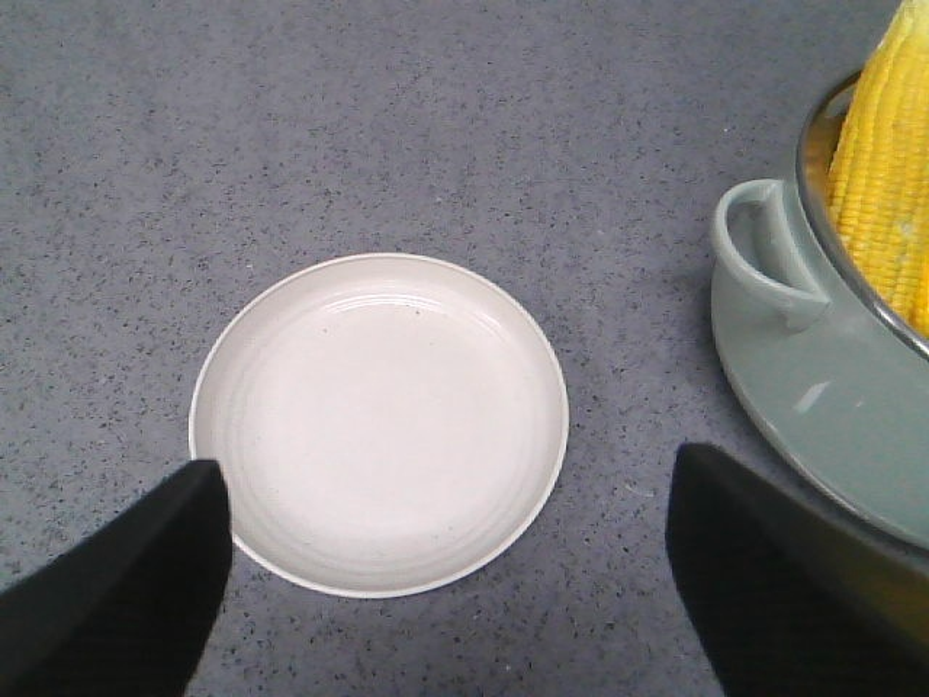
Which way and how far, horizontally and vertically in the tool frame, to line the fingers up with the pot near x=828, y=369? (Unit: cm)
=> Go 17.1 centimetres right and 6.5 centimetres down.
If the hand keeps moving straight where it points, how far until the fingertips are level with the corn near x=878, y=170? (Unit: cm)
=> Estimated 22.9 centimetres.
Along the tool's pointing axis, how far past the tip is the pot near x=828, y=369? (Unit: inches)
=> About 7.2 inches, forward only.
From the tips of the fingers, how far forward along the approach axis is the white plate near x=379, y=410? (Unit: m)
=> Estimated 0.249 metres.
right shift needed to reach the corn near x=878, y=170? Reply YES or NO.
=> YES
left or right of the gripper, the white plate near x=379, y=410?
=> Going by the photo, left.
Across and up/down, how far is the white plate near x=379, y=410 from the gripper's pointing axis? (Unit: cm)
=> It's 3.1 centimetres left and 12.0 centimetres down.
